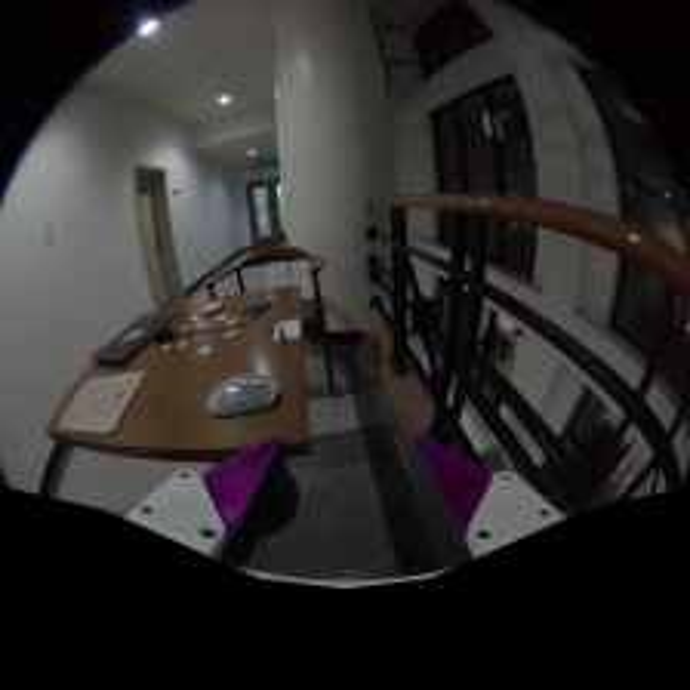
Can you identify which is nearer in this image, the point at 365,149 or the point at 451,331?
the point at 451,331

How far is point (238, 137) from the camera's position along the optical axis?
340.8 centimetres

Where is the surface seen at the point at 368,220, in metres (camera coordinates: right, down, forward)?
(0.148, -0.815, 1.643)

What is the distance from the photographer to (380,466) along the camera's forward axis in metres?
1.13

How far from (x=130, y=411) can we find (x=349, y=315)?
1.65 metres

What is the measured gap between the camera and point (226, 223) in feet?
18.69

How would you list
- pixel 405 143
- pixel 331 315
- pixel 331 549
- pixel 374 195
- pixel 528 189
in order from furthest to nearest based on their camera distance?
pixel 405 143, pixel 528 189, pixel 331 315, pixel 374 195, pixel 331 549

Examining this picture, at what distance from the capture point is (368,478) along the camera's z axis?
1.07m

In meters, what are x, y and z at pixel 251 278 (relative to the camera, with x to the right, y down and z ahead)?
(-1.630, -1.128, 4.372)

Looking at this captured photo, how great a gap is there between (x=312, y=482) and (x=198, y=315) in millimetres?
827

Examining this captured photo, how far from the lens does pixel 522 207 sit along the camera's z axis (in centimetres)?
33.2

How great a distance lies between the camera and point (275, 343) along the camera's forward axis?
0.59m

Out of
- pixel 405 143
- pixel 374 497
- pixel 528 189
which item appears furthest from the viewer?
pixel 405 143

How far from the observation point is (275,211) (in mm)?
6472

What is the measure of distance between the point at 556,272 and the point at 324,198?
3.20m

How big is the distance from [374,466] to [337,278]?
1231 mm

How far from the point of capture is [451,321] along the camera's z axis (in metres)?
0.81

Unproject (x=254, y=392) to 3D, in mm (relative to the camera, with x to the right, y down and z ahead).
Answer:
(-144, 76, 403)

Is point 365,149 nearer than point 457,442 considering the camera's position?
No

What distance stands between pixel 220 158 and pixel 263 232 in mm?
2561

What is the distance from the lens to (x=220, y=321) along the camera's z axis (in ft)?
2.38

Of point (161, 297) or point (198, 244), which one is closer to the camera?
point (161, 297)

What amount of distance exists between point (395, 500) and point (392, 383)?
64.1 cm
